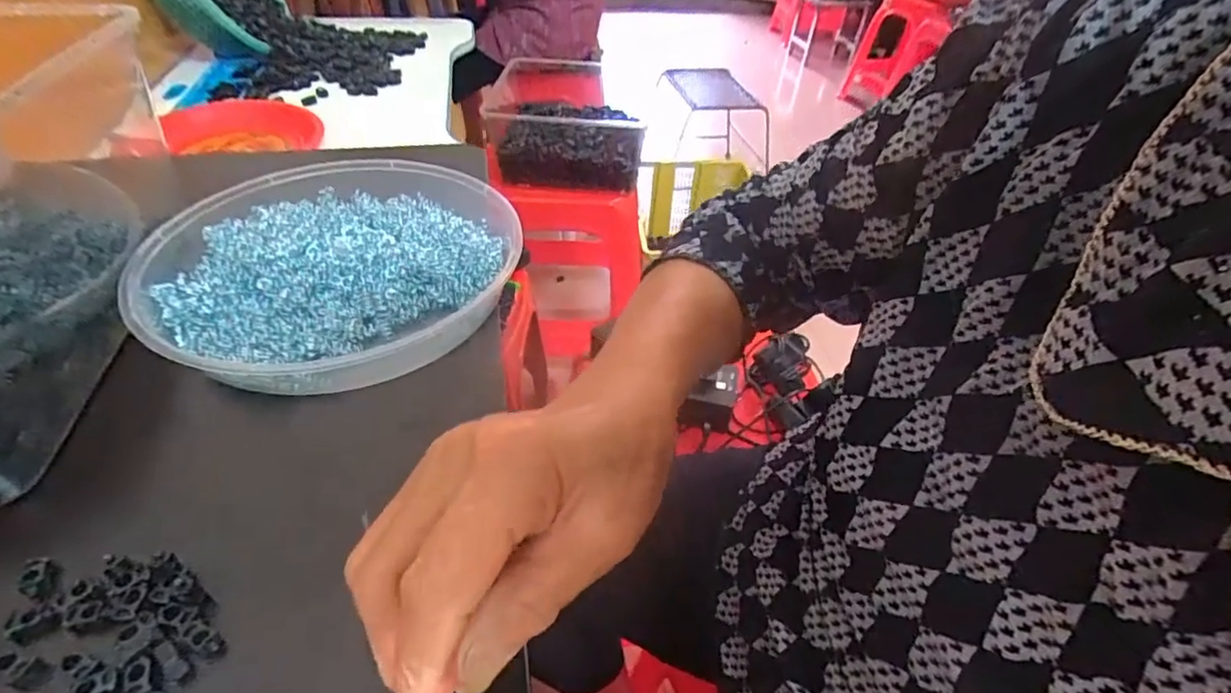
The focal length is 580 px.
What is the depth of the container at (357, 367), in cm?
40.0
